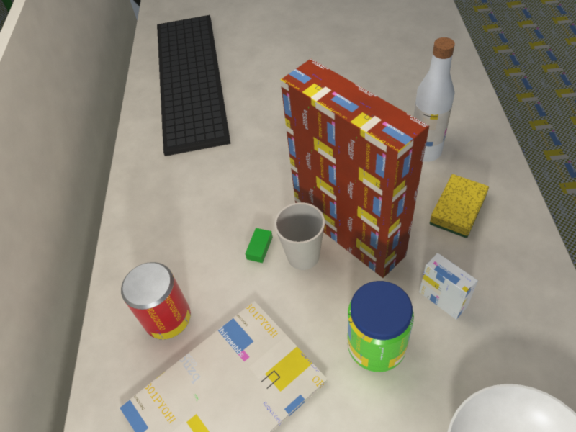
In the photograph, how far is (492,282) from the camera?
2.646 feet

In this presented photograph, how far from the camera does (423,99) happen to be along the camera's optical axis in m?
0.856

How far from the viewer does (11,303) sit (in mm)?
748

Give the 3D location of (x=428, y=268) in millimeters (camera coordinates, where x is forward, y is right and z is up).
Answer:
(741, 198, -73)

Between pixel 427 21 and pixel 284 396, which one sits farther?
pixel 427 21

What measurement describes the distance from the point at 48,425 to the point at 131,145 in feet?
1.721

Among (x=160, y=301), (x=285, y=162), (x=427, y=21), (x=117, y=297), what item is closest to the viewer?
(x=160, y=301)

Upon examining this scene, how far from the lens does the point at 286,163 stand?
98.8 centimetres

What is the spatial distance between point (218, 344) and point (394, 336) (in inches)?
10.51

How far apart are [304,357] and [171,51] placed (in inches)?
30.74

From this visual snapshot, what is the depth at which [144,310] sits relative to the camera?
71.5 cm

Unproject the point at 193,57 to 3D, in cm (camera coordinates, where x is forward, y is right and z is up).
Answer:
(117.8, -21.1, 35.5)

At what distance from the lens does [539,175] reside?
6.364ft

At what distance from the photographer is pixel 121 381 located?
2.505ft

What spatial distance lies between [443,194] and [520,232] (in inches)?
5.32

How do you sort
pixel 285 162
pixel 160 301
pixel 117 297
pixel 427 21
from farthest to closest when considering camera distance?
1. pixel 427 21
2. pixel 285 162
3. pixel 117 297
4. pixel 160 301

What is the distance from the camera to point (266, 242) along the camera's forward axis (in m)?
0.864

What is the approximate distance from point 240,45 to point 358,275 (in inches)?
25.82

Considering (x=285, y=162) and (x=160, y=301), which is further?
(x=285, y=162)

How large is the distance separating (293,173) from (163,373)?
1.167ft

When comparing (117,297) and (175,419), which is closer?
(175,419)

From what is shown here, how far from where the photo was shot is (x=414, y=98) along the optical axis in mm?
1061

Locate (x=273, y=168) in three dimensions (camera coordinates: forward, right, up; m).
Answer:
(0.983, -0.026, 0.089)
